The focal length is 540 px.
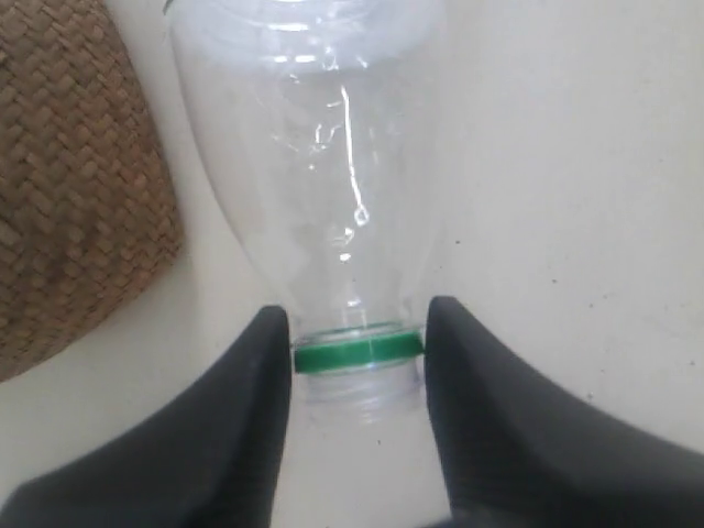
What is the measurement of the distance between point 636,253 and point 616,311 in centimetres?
1.8

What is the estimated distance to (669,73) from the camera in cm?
14.5

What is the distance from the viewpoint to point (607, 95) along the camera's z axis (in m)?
0.153

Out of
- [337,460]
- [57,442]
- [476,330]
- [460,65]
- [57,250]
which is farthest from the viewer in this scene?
[57,442]

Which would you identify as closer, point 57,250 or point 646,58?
point 646,58

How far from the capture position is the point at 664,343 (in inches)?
6.10

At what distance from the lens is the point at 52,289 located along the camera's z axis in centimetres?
20.2

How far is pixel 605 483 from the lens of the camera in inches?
2.37

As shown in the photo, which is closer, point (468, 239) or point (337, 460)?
point (468, 239)

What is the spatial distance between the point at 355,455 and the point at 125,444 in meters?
0.161

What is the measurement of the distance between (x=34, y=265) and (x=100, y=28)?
0.106 meters

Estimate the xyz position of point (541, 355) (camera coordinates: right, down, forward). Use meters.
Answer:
(0.061, 0.037, 0.174)

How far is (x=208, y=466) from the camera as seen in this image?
0.220ft

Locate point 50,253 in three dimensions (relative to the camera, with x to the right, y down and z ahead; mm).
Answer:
(-107, 5, 195)

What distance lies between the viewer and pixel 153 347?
0.912 feet

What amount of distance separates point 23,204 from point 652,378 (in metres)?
0.207

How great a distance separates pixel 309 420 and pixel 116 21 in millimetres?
202

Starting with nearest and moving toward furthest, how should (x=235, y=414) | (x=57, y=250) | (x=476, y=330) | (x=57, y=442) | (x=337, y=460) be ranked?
(x=235, y=414)
(x=476, y=330)
(x=57, y=250)
(x=337, y=460)
(x=57, y=442)

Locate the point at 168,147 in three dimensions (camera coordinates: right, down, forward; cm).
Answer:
(-8.3, -4.2, 24.9)

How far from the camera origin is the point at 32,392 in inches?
13.72

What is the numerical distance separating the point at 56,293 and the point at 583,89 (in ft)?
0.635

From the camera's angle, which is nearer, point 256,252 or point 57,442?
point 256,252

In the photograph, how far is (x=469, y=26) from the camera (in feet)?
0.559
